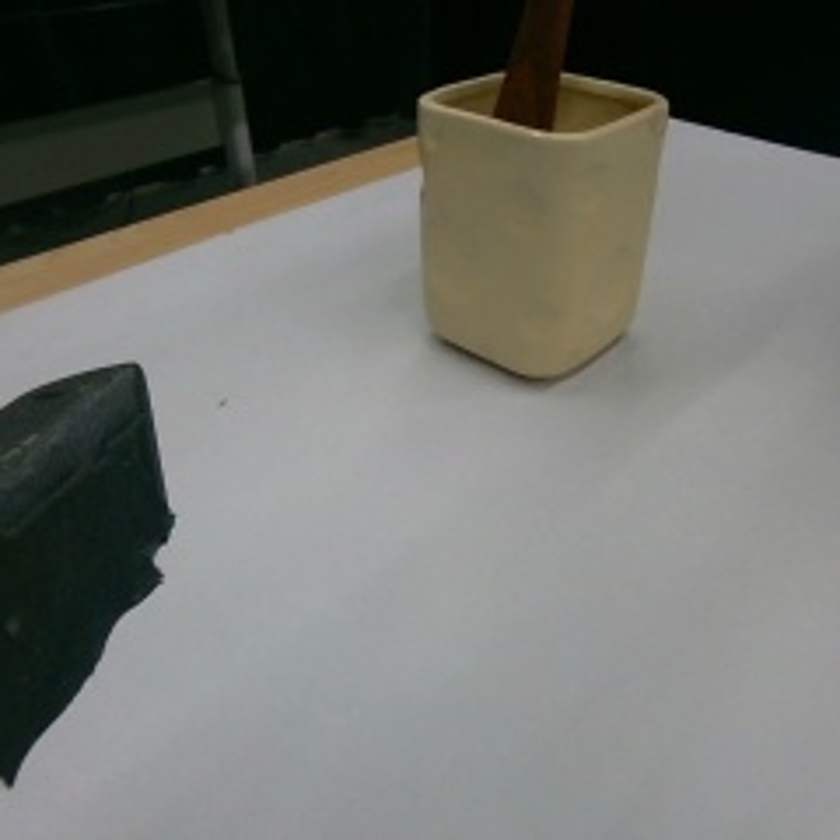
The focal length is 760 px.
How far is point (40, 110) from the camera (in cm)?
165.8
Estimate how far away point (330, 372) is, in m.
0.34
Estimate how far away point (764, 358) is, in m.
0.36
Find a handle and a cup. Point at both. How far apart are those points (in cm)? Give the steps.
Handle: at (537, 61), depth ≈ 30.7 cm
Cup: at (540, 218), depth ≈ 28.7 cm
Difference across the image ≈ 7.0 cm
Depth difference = 30.7 − 28.7 = 2.0 cm
Total distance = √(difference across the image² + depth difference²) = √(7.0² + 2.0²) = 7.3 cm
